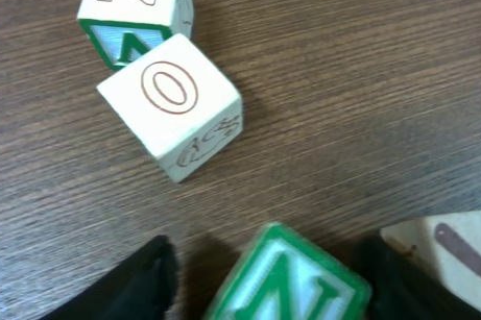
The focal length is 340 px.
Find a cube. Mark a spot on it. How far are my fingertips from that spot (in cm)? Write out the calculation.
Where the fingertips would meet: pixel (266, 252), depth ≈ 9.5 cm
Cube: pixel (172, 97), depth ≈ 9.6 cm
Ahead = object depth - fingertip depth = 9.6 - 9.5 = 0.1 cm
Right of the fingertips ≈ -2.7 cm
Down from the fingertips ≈ -4.4 cm
Total distance = √(ahead² + right² + down²) = √(0.1² + (-2.7)² + (-4.4)²) = 5.2 cm
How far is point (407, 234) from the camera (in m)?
0.09
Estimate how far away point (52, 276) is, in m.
0.10
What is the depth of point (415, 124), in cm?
13.4
